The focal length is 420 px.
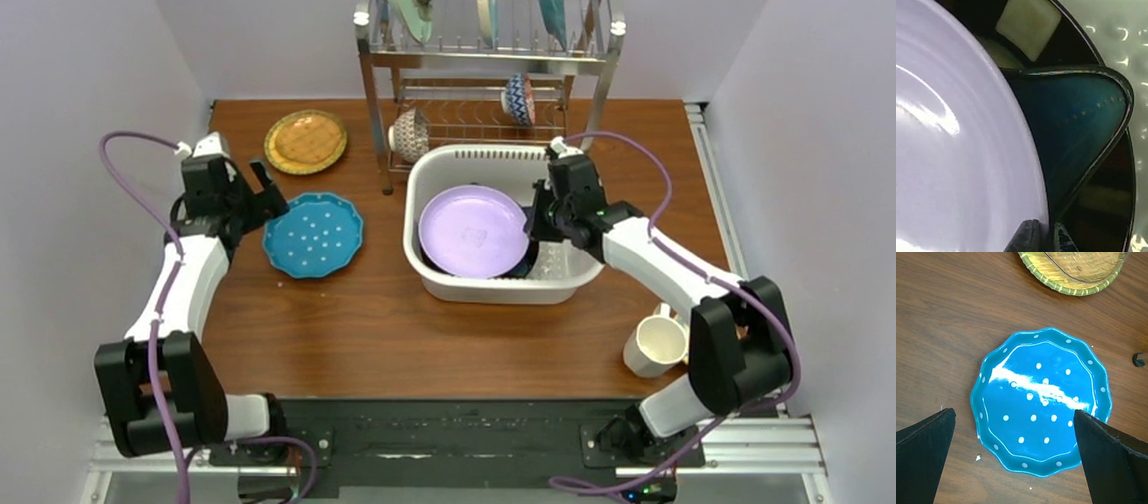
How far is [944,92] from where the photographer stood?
7.06 inches

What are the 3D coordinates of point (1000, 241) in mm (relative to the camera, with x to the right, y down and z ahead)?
(-9, 49, 174)

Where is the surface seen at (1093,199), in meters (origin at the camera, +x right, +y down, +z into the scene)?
(0.032, 0.032, 0.182)

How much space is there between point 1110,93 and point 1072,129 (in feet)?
0.070

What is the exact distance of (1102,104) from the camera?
152mm

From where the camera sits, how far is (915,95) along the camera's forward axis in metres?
0.187

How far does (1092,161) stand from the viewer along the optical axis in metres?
0.152

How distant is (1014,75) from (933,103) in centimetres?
4.1

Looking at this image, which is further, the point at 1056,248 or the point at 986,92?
the point at 986,92

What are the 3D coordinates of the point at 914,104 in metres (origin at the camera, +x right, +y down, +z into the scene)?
(-0.046, -0.009, 0.187)

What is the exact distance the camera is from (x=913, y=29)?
17.6 centimetres

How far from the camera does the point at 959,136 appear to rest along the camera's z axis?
18.0 cm

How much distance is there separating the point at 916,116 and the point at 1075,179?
7.6cm

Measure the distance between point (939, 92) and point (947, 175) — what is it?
0.036 m

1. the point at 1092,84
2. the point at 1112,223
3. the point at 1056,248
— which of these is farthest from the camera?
the point at 1112,223

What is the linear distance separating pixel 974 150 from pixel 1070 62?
55 millimetres

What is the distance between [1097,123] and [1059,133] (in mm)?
17

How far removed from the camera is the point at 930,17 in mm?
164

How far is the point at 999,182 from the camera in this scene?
0.560ft

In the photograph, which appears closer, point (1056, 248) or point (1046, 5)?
point (1056, 248)

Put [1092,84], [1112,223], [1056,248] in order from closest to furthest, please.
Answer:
1. [1056,248]
2. [1092,84]
3. [1112,223]

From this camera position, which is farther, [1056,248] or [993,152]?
[993,152]

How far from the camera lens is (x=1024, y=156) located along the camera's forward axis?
0.450 feet
